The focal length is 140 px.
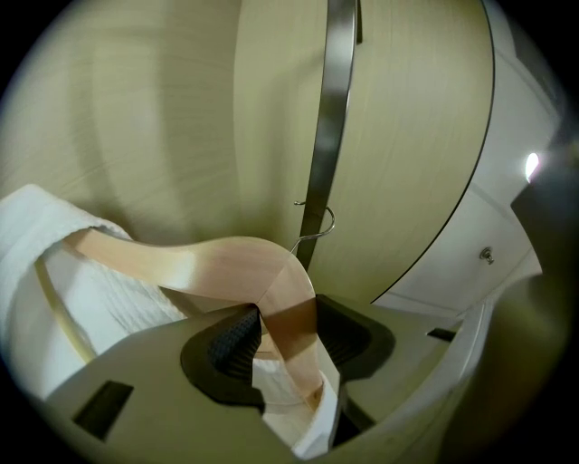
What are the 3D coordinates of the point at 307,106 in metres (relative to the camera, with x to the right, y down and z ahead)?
(0.035, -0.241, 0.211)

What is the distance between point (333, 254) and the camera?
0.408 m

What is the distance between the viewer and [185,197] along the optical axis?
0.830 ft

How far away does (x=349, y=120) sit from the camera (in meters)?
0.200

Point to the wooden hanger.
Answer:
(208, 266)

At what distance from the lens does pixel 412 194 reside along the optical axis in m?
0.222

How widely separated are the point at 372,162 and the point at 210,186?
0.370m

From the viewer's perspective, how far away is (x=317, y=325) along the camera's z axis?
0.085 m

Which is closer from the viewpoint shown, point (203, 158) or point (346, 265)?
point (203, 158)

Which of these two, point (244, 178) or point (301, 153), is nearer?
point (301, 153)

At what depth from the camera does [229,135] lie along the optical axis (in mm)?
292

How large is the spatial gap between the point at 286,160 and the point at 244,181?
14.9 cm

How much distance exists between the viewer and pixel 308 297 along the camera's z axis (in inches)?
3.53

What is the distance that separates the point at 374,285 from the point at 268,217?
42.9 cm

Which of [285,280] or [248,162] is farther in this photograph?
[248,162]

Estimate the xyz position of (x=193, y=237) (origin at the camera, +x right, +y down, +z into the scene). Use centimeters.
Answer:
(-24.3, 2.0, 30.4)

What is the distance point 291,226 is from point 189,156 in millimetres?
316

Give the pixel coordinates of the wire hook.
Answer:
(332, 218)

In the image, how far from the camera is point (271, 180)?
345 mm
